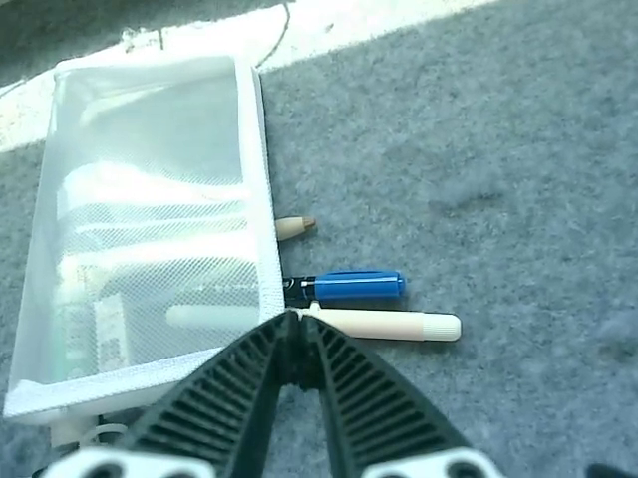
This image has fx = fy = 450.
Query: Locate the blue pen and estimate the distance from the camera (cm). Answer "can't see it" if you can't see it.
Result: (350, 286), 20.2 cm
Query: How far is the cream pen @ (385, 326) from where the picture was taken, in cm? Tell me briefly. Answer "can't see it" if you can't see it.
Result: Somewhere near 19.3 cm.
